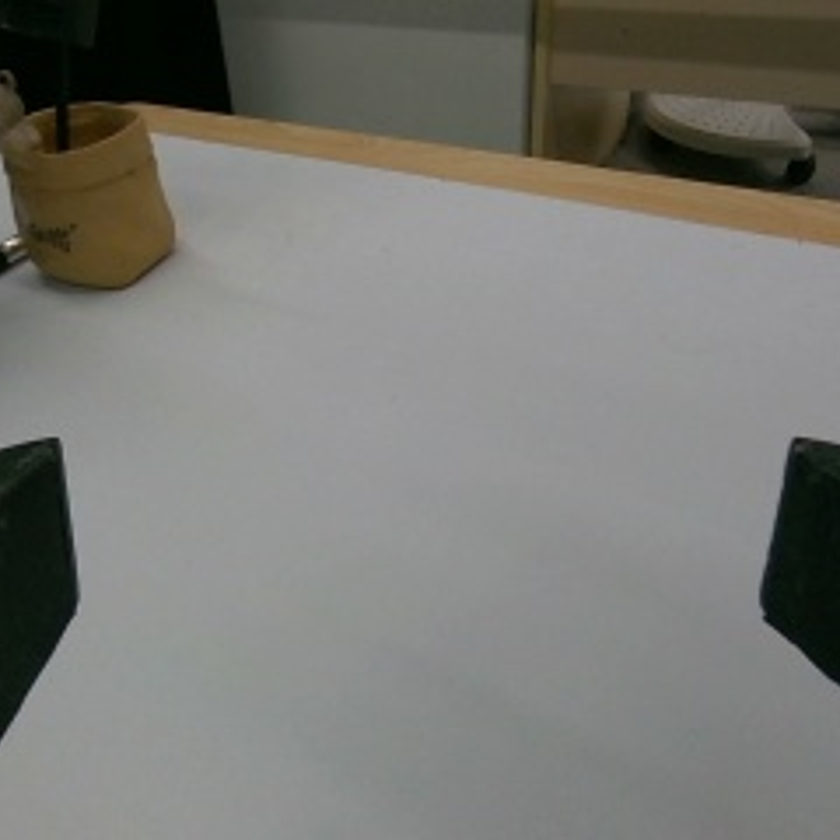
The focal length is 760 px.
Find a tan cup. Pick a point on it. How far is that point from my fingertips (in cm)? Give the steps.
Where the fingertips would meet: at (409, 462), depth ≈ 11.2 cm
Tan cup: at (96, 218), depth ≈ 38.3 cm
Forward = object depth - fingertip depth = 38.3 - 11.2 = 27.1 cm
Right of the fingertips ≈ -13.6 cm
Down from the fingertips ≈ -10.7 cm
Total distance = √(forward² + right² + down²) = √(27.1² + (-13.6)² + (-10.7)²) = 32.2 cm
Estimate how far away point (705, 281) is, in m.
0.358
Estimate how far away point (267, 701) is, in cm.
21.8
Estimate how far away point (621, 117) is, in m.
1.874
